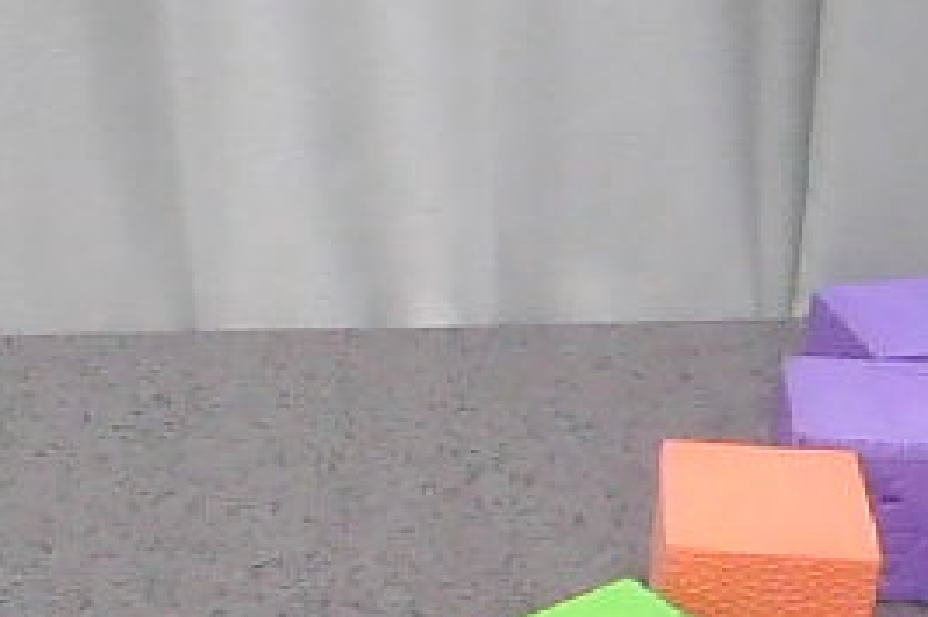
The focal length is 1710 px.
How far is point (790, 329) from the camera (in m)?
0.74
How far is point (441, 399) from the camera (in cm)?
68.1
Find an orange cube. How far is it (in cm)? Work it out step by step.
Position in the image: (765, 535)
Opposite edges: (654, 575), (873, 591)
Size in pixels = sqrt((873 - 654)^2 + (591 - 575)^2) = 220 px
True size ≈ 6.1 cm
Distance from the camera = focal length * true size / size in pixels = 1710 * 6.1 / 220 = 47.4 cm
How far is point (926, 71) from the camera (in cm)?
68.7
